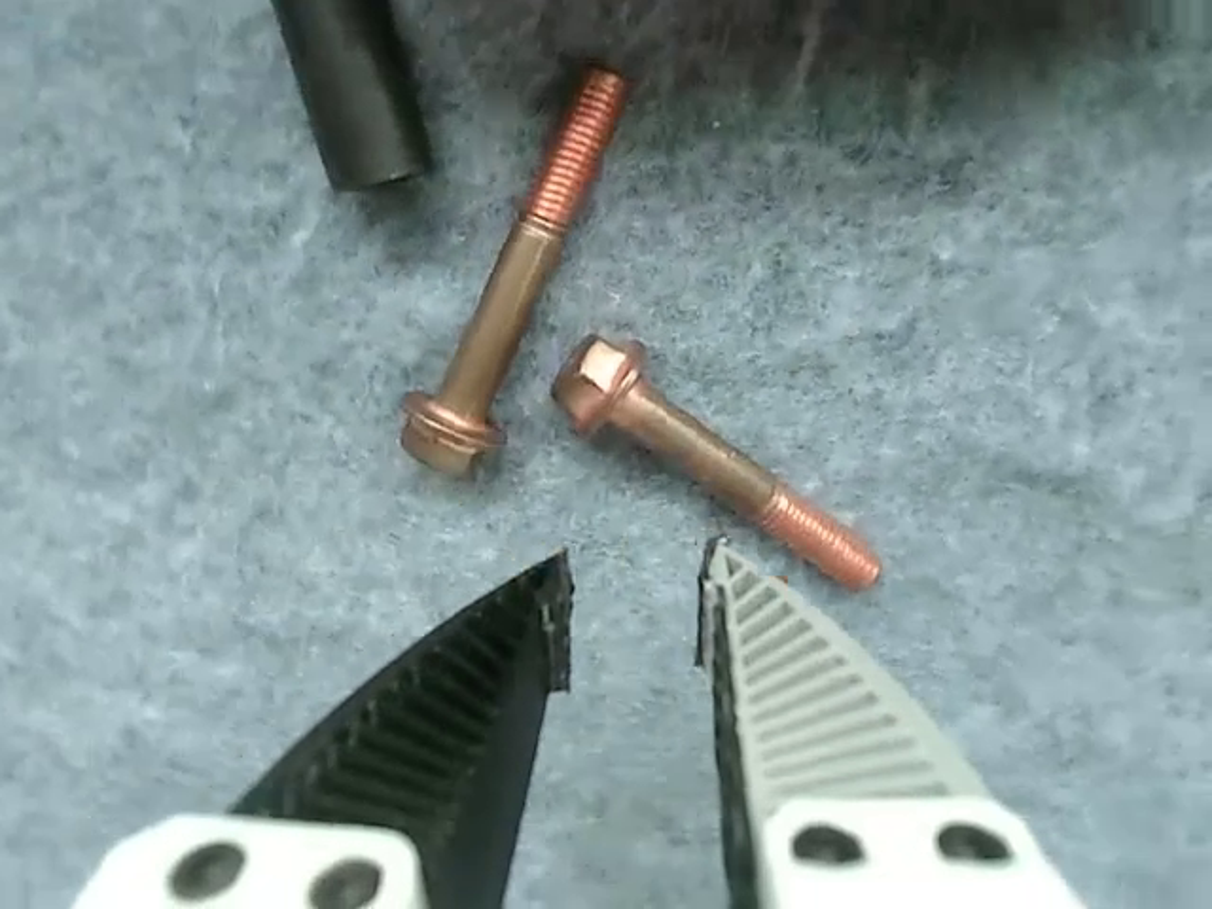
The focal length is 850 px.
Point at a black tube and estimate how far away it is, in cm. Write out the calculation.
Location: (353, 91)
Endpoints: (304, 101), (411, 67)
Size in the image = √((411 − 304)² + (101 − 67)²) = 112 px
Physical size ≈ 1.8 cm
Depth = focal length × physical size / size in the image = 850 × 1.8 / 112 = 13.7 cm
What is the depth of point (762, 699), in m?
0.093
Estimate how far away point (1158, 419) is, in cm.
16.7
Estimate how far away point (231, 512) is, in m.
0.169
